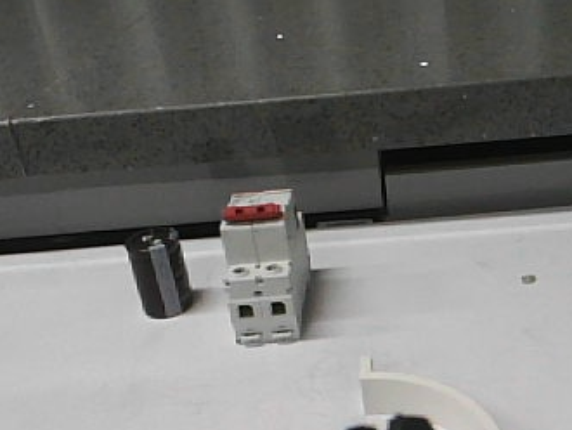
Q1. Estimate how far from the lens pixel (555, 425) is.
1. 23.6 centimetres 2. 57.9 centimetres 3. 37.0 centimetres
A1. 3

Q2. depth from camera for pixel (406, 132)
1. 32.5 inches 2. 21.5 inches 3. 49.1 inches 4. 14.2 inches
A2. 2

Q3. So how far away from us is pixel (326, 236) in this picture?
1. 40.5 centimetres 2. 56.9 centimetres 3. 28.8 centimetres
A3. 2

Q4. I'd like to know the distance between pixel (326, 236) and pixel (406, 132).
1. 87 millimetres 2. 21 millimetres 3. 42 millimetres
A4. 1

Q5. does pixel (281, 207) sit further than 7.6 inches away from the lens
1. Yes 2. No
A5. 1

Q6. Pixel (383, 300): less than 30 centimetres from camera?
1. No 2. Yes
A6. 1

